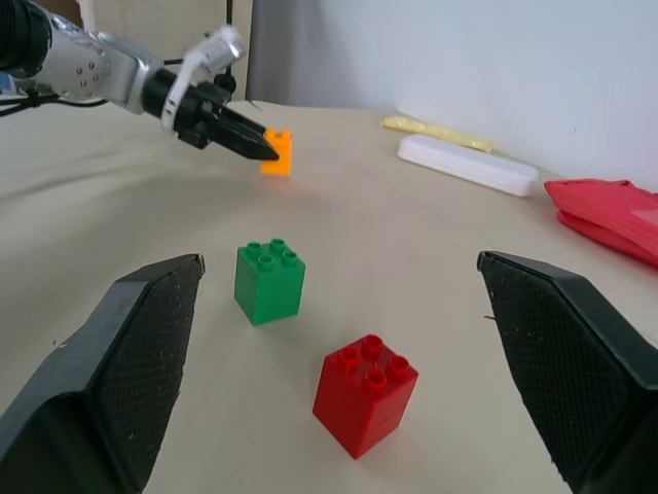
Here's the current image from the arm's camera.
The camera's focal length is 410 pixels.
checking depth order, the point at [594, 378] or the point at [381, 468] nearer the camera? Answer: point at [594, 378]
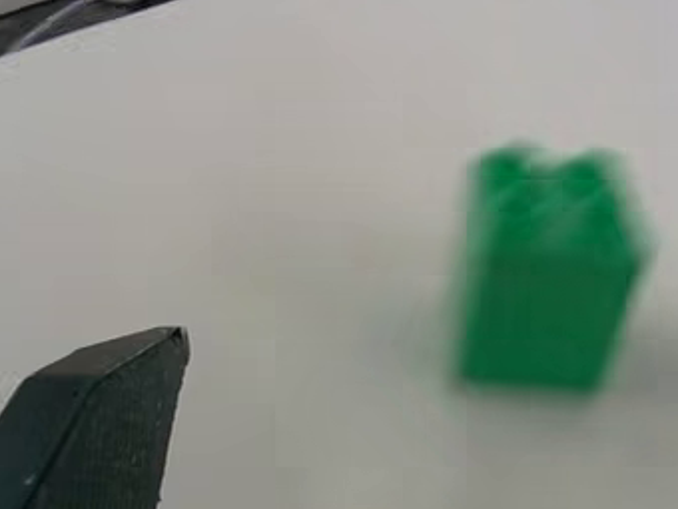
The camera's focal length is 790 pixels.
checking depth order, the point at [76, 414] or the point at [555, 188] nearer the camera? Answer: point at [76, 414]
